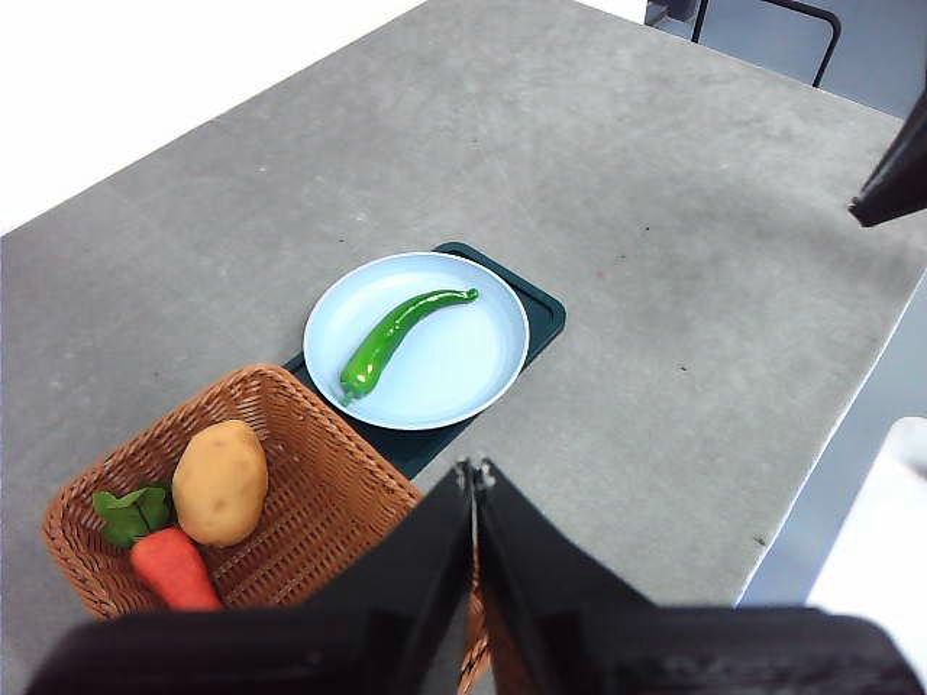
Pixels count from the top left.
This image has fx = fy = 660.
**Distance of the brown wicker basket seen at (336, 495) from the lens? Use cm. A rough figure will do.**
51

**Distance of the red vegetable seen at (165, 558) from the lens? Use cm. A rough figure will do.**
44

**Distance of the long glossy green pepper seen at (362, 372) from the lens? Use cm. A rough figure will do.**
57

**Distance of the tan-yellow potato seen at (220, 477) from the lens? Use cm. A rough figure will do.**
46

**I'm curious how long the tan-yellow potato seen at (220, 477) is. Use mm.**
87

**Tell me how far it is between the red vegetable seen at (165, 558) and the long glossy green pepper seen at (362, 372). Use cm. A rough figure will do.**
21

